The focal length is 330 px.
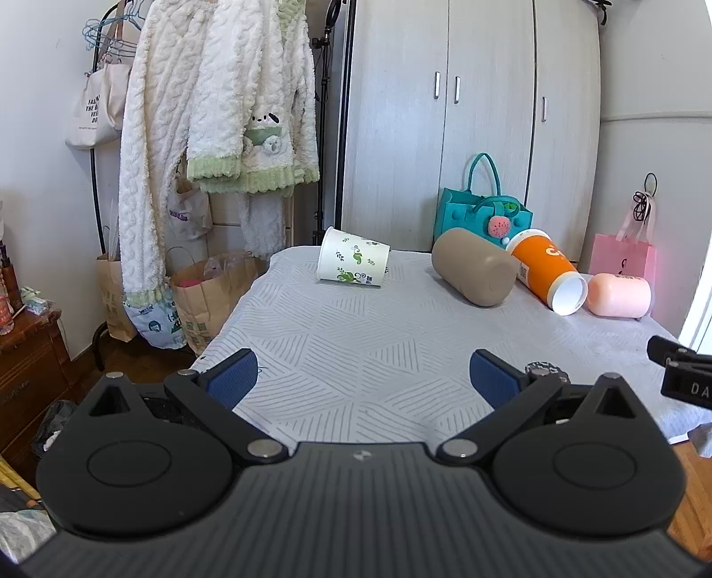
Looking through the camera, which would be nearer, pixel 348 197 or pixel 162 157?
pixel 162 157

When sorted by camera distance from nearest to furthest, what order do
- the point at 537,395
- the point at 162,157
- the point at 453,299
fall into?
the point at 537,395
the point at 453,299
the point at 162,157

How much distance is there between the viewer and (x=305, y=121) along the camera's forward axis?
0.933m

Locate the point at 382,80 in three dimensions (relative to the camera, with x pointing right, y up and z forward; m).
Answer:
(0.075, 0.628, 0.941)

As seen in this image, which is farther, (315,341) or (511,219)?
(511,219)

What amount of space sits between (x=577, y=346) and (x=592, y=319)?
0.100 metres

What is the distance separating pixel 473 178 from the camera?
105.5cm

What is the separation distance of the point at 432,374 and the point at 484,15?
47.82 inches

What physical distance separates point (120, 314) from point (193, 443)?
4.190 ft

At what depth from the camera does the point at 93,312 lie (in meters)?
1.036

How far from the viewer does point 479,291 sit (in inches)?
14.19

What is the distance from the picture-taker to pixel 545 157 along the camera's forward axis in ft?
3.411

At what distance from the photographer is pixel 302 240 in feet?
4.488

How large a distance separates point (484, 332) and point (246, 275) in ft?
3.023

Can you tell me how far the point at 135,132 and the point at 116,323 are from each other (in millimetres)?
768

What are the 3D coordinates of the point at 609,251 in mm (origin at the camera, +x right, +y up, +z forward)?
(876, 77, 917)

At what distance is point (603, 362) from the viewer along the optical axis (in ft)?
0.880

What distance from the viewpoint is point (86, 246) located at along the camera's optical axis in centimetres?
96.8

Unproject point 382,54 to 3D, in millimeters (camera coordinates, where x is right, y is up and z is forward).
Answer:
(74, 714, 906)

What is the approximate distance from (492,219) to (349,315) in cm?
71.7

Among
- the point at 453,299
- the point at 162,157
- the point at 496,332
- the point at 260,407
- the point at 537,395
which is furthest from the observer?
the point at 162,157

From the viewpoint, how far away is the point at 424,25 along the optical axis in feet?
2.835
